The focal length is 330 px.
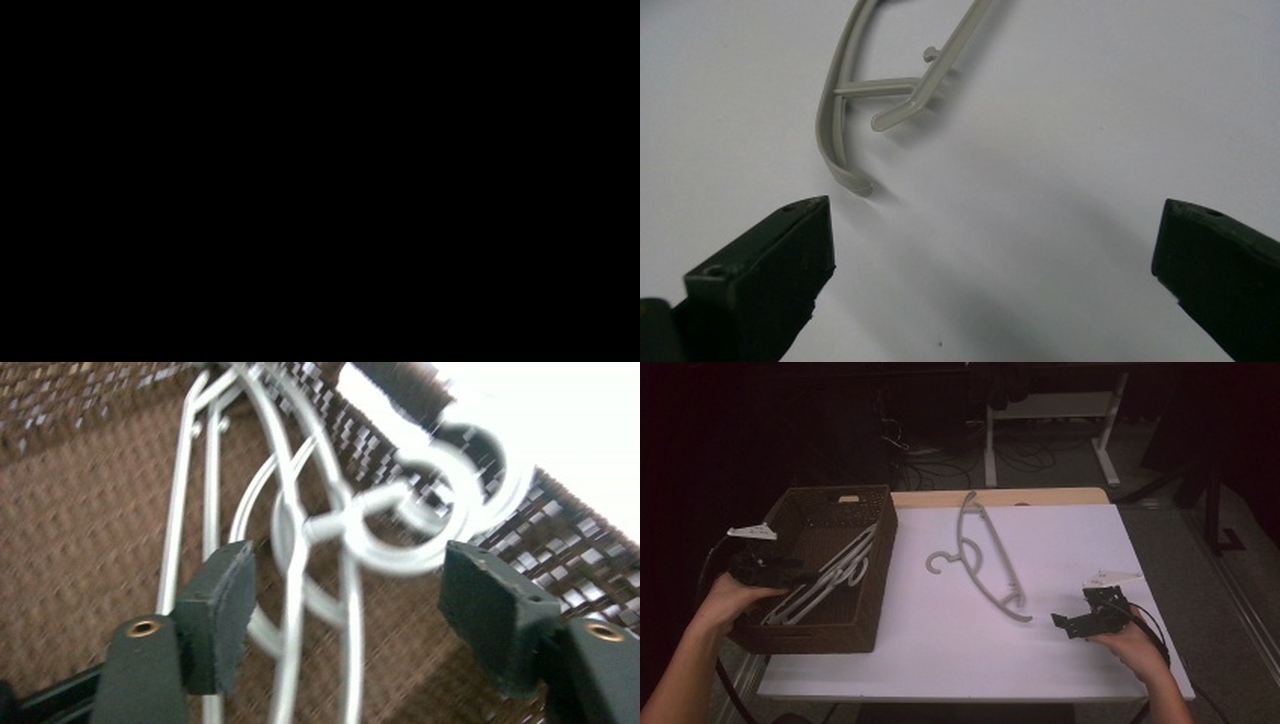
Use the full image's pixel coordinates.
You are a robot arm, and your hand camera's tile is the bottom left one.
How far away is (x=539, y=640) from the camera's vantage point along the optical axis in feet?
0.228

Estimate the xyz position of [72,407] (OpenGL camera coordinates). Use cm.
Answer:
(-20.1, 10.9, -26.2)

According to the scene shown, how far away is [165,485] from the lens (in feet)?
0.823

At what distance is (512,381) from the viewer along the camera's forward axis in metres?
0.376

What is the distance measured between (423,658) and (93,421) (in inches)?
12.44

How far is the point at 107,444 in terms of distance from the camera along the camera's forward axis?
0.856 feet

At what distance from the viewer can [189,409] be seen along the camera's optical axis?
0.280 m

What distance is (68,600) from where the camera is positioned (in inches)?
8.23

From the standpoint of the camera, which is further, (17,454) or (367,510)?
(17,454)

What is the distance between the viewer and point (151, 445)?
0.870 feet

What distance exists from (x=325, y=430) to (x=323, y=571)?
0.114 meters

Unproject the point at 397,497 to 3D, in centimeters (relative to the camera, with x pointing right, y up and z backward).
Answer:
(4.0, 2.4, -16.9)

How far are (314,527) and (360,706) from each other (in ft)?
0.394

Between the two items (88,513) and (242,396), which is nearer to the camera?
(88,513)

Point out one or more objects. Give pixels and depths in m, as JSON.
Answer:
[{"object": "hooks", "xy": [423, 523], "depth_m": 0.164}]

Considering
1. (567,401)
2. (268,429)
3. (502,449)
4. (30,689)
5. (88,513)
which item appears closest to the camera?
(502,449)

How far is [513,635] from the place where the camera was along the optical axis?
0.071 m

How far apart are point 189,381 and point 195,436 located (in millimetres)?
68
